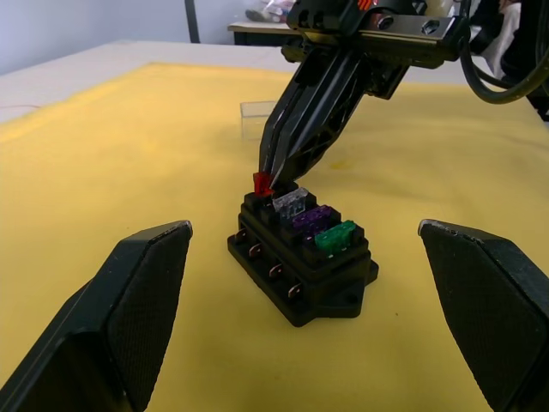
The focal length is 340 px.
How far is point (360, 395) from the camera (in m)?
0.121
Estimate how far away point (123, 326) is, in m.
0.062
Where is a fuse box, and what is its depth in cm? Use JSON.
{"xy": [300, 257], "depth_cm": 14.6}
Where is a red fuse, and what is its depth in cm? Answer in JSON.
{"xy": [262, 181], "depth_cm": 17.2}
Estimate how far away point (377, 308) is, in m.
0.153
